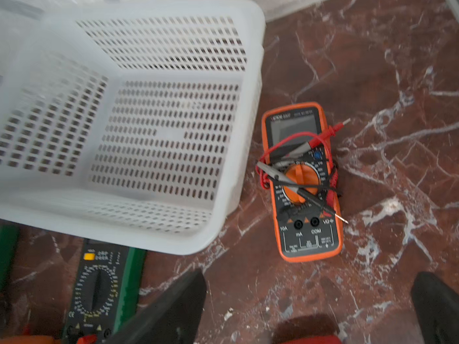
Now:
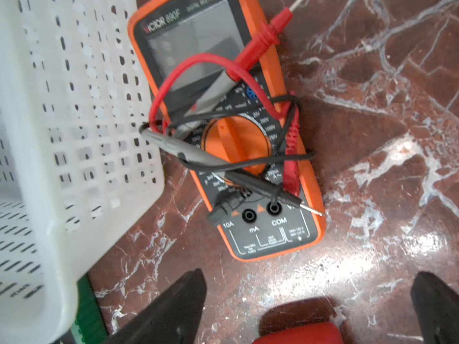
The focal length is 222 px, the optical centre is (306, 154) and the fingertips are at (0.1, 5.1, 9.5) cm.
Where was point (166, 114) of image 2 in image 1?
[268, 158]
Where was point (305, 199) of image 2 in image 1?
[334, 219]
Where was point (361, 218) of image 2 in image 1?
[364, 248]
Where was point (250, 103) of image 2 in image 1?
[315, 159]
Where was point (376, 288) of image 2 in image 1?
[372, 308]
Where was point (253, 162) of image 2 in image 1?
[312, 187]
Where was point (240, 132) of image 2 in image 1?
[305, 173]
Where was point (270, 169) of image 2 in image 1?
[319, 194]
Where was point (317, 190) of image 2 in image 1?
[341, 219]
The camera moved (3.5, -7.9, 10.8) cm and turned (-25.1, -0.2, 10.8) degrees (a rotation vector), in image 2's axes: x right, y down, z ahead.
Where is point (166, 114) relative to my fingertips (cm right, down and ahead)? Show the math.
Same point in image 1: (268, 158)
Lens distortion: small
Corrected for the turn = (268, 158) rotated by (25.1, 0.2, -10.8) degrees = (257, 64)
Disparity in x = 257 - 166 = 91 px
Pixels from centre = 257 - 306 = -49 px
Depth = (focal length * move right - pixels from centre * move ahead) / disparity = (222 * 3.5 - (-49) * 10.8) / 91 = (777 - (-529.2)) / 91 = 1306.2 / 91 = 14.4 cm
Right of the camera: about -9.0 cm
Down from the camera: about -2.4 cm
From the fingertips = (right, down, depth) - fingertips = (-9.0, -2.4, 14.4) - (0.1, 5.1, 9.5) = (-9.1, -7.5, 4.9) cm
If I closed now, would that point be between the fingertips? no
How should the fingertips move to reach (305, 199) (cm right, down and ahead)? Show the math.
Same point in image 1: (334, 219)
Lens distortion: small
Corrected for the turn = (334, 219) rotated by (25.1, 0.2, -10.8) degrees = (336, 114)
Disparity in y = 114 - 199 = -85 px
Pixels from centre = 114 - 154 = -40 px
Depth = (focal length * move down - pixels from centre * move ahead) / disparity = (222 * (-7.9) - (-40) * 10.8) / (-85) = (-1753.8 - (-432)) / (-85) = -1321.8 / (-85) = 15.6 cm
Right of the camera = (x - centre x) * depth / focal length = (305 - 306) * 15.6 / 222 = -0.1 cm
Down from the camera = (y - centre y) * depth / focal length = (199 - 154) * 15.6 / 222 = 3.2 cm
From the fingertips = (right, down, depth) - fingertips = (-0.1, 3.2, 15.6) - (0.1, 5.1, 9.5) = (-0.2, -1.9, 6.1) cm
If I closed now, would that point be between the fingertips? no
